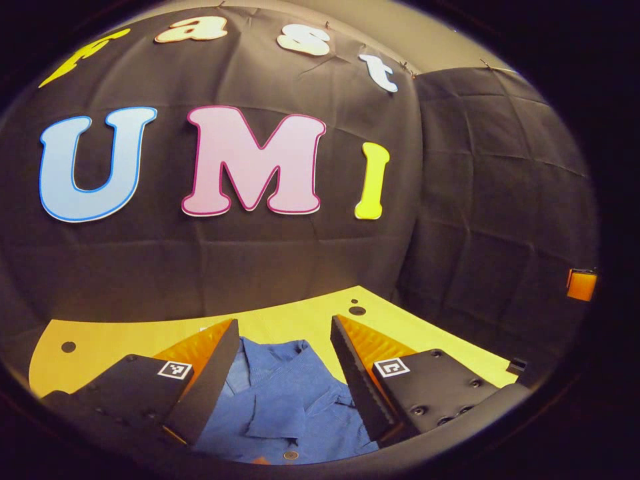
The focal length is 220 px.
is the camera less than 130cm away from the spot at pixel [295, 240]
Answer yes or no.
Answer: Yes.
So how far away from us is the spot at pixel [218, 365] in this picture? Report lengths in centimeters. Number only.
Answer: 8.7
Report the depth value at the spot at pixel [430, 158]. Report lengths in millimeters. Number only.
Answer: 821
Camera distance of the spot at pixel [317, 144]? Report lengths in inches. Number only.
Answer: 21.0
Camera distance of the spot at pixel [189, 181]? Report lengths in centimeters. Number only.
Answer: 40.0
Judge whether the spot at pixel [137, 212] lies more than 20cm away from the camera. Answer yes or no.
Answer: Yes.
